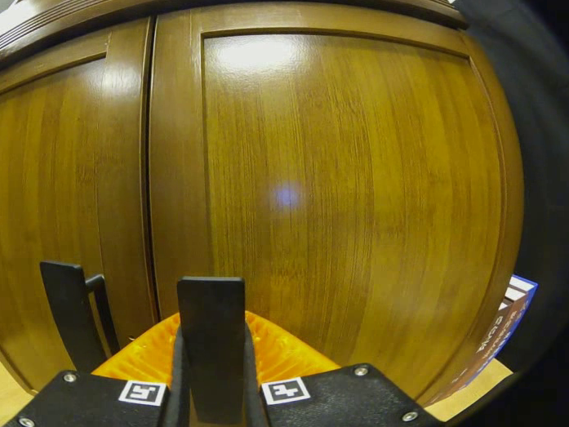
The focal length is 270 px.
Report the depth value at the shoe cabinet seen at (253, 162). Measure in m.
0.130 m
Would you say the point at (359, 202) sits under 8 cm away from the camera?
no
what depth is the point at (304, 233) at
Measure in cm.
13.6 cm
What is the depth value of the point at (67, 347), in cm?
9.4 cm
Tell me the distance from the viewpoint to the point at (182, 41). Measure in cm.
11.6 cm
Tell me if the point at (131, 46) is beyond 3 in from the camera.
yes
